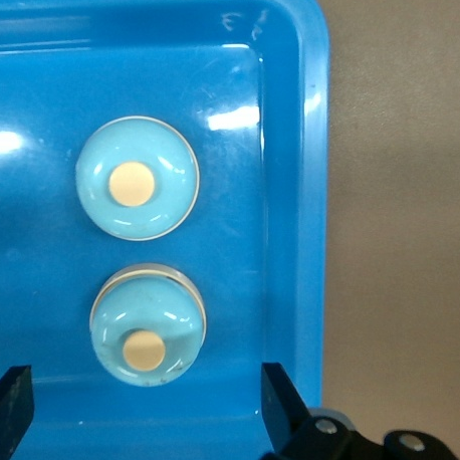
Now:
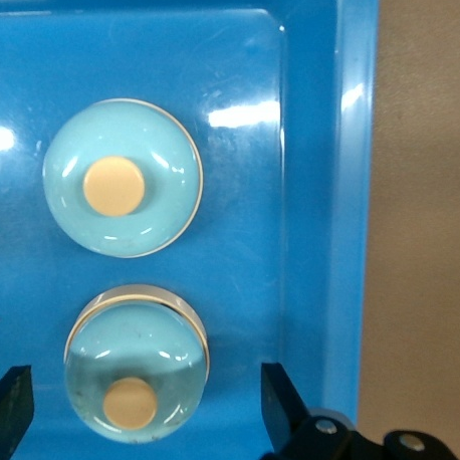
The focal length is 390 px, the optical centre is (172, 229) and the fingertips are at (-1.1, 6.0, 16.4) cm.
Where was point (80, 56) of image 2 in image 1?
[101, 82]
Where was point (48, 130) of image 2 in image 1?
[77, 140]
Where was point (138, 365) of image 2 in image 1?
[149, 323]
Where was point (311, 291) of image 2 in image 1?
[285, 268]
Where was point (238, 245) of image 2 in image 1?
[228, 231]
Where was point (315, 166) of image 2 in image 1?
[286, 167]
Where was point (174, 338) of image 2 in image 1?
[178, 304]
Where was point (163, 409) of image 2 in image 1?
[169, 357]
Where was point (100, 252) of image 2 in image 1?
[119, 236]
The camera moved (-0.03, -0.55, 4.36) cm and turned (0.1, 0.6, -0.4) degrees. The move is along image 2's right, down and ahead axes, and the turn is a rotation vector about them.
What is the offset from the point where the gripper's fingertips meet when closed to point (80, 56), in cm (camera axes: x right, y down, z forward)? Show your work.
Same point in image 1: (101, 82)
Lens distortion: small
Corrected for the turn = (101, 82) rotated by (-0.1, -0.6, 0.4) degrees = (98, 82)
Parallax in y = 82 − 56 = 26 px
Pixels from centre = 82 − 229 = -147 px
Depth = (focal length × move down − pixels from centre × move ahead) / parallax = (390 × (-0.55) − (-147) × 4.36) / 26 = (-214.5 − (-640.92)) / 26 = 426.42 / 26 = 16.4 cm
Right of the camera = (x − centre x) × depth / focal length = (80 − 172) × 16.4 / 390 = -3.9 cm
Down from the camera = (y − centre y) × depth / focal length = (56 − 229) × 16.4 / 390 = -7.3 cm
From the fingertips = (right, down, depth) − fingertips = (-3.9, -7.3, 16.4) − (-1.1, 6.0, 16.4) = (-2.8, -13.3, 0.0) cm
Is that point where the fingertips would close? no
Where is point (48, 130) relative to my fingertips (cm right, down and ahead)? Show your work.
Same point in image 1: (77, 140)
Lens distortion: small
Corrected for the turn = (77, 140) rotated by (-0.1, -0.6, 0.4) degrees = (73, 140)
Parallax in x = 73 − 48 = 25 px
Pixels from centre = 73 − 172 = -99 px
Depth = (focal length × move right − pixels from centre × move ahead) / parallax = (390 × (-0.03) − (-99) × 4.36) / 25 = (-11.7 − (-431.64)) / 25 = 419.94 / 25 = 16.8 cm
Right of the camera = (x − centre x) × depth / focal length = (48 − 172) × 16.8 / 390 = -5.3 cm
Down from the camera = (y − centre y) × depth / focal length = (130 − 229) × 16.8 / 390 = -4.3 cm
From the fingertips = (right, down, depth) − fingertips = (-5.3, -4.3, 16.8) − (-1.1, 6.0, 16.4) = (-4.2, -10.3, 0.4) cm
Is that point where the fingertips would close? no
